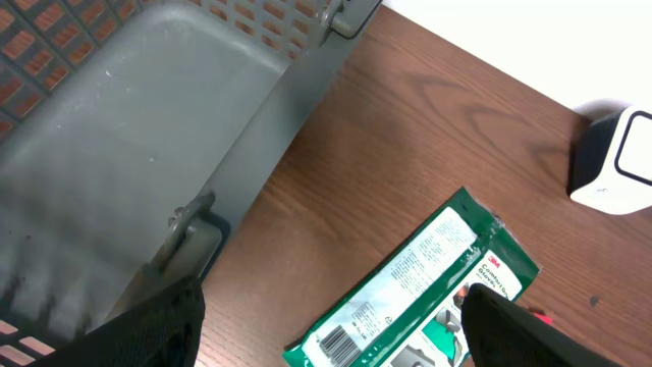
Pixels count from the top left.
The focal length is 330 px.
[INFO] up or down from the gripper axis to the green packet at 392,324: down
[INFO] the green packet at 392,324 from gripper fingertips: 296 millimetres
